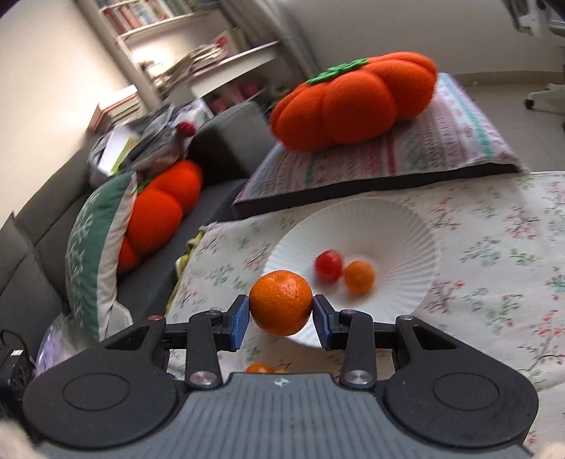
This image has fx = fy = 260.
[request] Check whether the distance from the camera to the surface at (103, 253) exceeds 40 inches.
[reply] No
[request] If you stretched a string from the surface at (205, 209) straight to the surface at (474, 143), how long would it be (inches)? No need to be exact.
[reply] 23 inches
[request] Of the surface at (325, 317) and the surface at (447, 197), which one is farther from the camera?
[reply] The surface at (447, 197)
